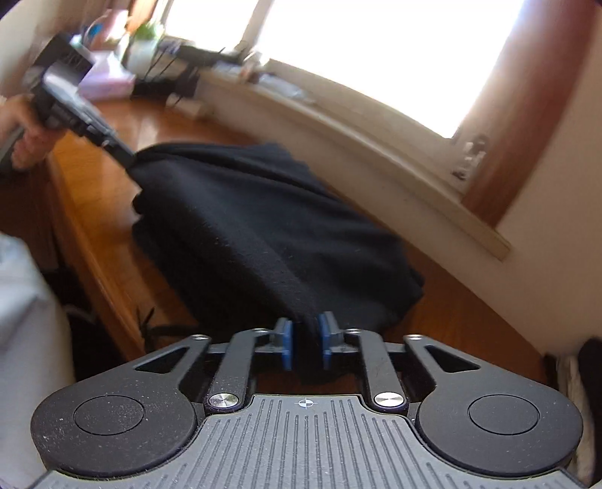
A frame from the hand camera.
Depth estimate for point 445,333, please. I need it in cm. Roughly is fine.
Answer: around 32 centimeters
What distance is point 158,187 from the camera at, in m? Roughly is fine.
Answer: around 0.19 meters
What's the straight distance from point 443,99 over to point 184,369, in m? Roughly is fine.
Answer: around 0.64 meters
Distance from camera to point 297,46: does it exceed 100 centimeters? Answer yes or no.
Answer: no
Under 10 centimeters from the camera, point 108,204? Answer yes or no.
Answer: no
